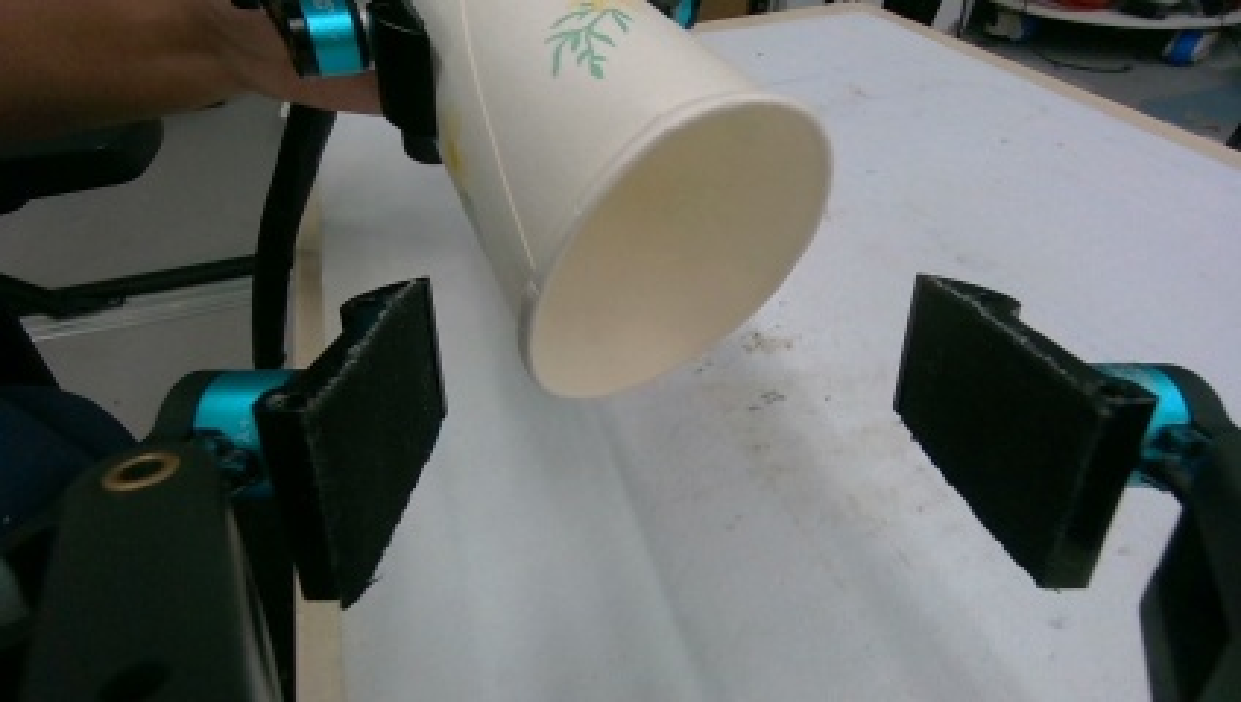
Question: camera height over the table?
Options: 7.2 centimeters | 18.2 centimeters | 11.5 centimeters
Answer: 18.2 centimeters

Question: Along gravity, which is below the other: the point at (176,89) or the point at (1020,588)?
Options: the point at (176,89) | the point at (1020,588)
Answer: the point at (1020,588)

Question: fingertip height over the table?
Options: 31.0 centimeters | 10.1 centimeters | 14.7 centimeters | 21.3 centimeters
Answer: 10.1 centimeters

